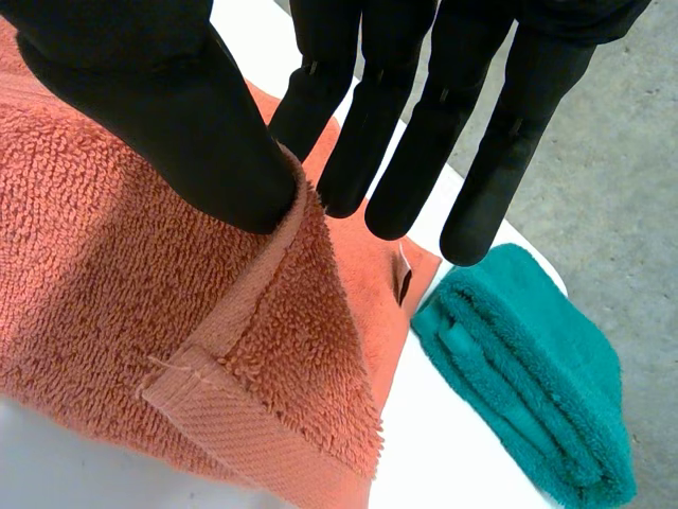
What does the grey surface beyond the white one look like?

It looks mottled and speckled, like concrete.

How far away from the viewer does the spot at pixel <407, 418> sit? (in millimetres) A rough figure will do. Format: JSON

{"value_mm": 252}

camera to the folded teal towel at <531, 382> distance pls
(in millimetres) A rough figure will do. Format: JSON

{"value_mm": 268}

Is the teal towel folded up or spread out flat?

The teal towel is folded up.

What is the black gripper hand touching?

It is touching the edge of an orange towel.

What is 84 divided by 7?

84 divided by 7 is 12.

